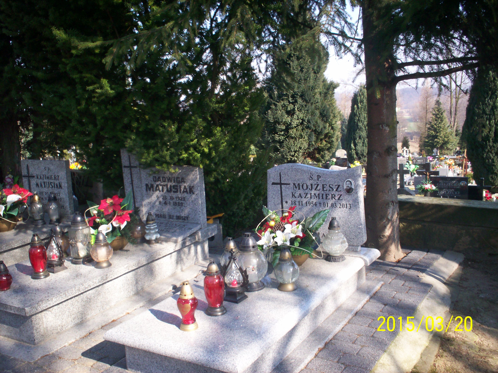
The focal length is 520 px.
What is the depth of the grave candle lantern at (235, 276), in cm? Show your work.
Edges: (232, 250), (233, 302)
Physical size ≈ 32.6 cm
Size in the image = √((233 − 232)² + (302 − 250)²) = 52 px
Distance from the camera = focal length × physical size ÷ size in the image = 520 × 32.6 ÷ 52 = 326.0 cm
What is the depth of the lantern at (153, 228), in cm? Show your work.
Edges: (148, 212), (156, 243)
Physical size ≈ 26.9 cm
Size in the image = √((156 − 148)² + (243 − 212)²) = 32 px
Distance from the camera = focal length × physical size ÷ size in the image = 520 × 26.9 ÷ 32 = 437.1 cm
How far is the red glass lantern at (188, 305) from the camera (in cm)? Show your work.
Edges: (187, 280), (187, 331)
Physical size ≈ 28.1 cm
Size in the image = 331 − 280 = 51 px
Distance from the camera = focal length × physical size ÷ size in the image = 520 × 28.1 ÷ 51 = 286.5 cm
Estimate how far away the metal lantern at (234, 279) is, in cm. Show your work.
Edges: (232, 250), (233, 302)
Physical size ≈ 32.8 cm
Size in the image = √((233 − 232)² + (302 − 250)²) = 52 px
Distance from the camera = focal length × physical size ÷ size in the image = 520 × 32.8 ÷ 52 = 328.0 cm
